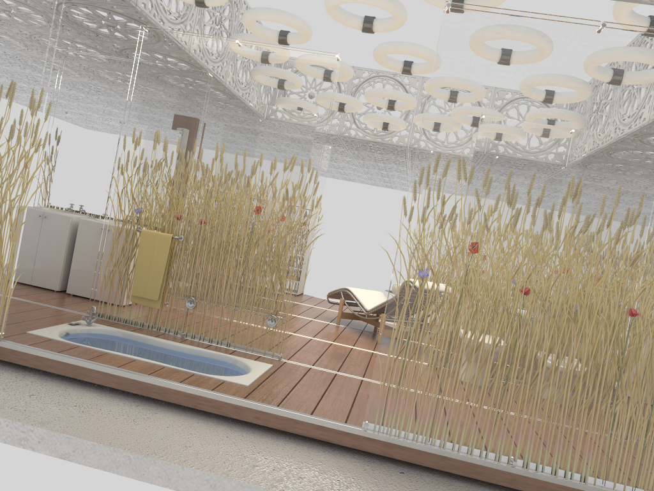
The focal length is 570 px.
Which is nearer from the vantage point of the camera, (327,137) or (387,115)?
(387,115)

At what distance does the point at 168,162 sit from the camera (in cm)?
492

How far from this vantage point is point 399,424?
11.1 ft

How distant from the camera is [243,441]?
131 inches

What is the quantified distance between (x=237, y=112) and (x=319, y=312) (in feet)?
12.8

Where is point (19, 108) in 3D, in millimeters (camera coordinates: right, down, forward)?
(-2042, -910, 3761)

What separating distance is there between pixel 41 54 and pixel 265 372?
2.70 meters

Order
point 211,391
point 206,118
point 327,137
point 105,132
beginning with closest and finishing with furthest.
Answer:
point 211,391, point 206,118, point 105,132, point 327,137

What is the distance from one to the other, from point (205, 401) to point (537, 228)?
227cm

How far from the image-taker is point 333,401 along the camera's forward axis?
3.89 m

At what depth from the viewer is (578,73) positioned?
3.23m

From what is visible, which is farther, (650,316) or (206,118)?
(206,118)

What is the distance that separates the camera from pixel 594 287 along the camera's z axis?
3213mm

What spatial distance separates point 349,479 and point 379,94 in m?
5.38

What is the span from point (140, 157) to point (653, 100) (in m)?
3.90

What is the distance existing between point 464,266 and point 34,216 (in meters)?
4.62

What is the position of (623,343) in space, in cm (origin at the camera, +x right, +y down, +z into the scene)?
(167, 55, 319)

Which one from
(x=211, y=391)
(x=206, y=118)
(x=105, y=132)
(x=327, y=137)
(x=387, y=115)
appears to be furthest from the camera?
(x=327, y=137)

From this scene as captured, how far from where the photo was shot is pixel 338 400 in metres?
3.94

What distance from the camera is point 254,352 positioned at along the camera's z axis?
479cm

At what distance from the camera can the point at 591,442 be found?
3.21 metres

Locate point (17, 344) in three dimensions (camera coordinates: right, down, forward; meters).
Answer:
(-2.08, 0.67, 3.81)

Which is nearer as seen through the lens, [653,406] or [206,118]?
[653,406]
